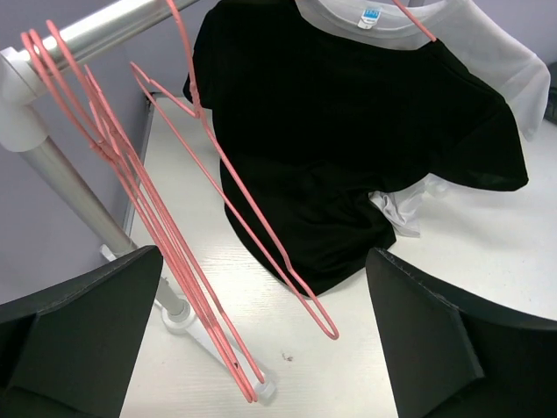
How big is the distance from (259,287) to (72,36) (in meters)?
0.469

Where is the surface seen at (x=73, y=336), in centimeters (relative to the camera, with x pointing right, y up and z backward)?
(-5.2, -3.2, -8.4)

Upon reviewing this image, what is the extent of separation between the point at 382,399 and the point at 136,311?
0.494 meters

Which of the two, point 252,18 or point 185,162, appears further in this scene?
point 185,162

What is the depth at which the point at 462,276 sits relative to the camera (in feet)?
1.929

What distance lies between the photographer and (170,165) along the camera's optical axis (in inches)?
27.60

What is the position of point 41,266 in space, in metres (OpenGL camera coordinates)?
(-0.308, -0.075, -0.437)

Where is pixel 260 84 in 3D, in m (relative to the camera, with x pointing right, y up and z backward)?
(-0.027, 0.184, -0.510)

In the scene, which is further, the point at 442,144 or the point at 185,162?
the point at 185,162

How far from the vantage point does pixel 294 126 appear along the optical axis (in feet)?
1.854

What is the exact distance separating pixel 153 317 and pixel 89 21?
0.478m

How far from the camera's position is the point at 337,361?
0.525m

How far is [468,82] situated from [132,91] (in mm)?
621

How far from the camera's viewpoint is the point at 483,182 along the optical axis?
1.673ft

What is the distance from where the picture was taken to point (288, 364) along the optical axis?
52.3 centimetres

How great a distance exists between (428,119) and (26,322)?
509 millimetres

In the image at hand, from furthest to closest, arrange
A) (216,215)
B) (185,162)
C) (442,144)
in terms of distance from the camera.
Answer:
(185,162) > (216,215) > (442,144)

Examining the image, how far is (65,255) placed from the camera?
1.600 feet

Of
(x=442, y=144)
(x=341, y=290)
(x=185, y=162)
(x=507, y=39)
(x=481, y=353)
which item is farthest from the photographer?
(x=185, y=162)

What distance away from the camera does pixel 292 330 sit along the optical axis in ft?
1.794

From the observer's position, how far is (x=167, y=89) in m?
0.795

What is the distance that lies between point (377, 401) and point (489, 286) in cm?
27.2

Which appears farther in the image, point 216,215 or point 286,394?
point 216,215
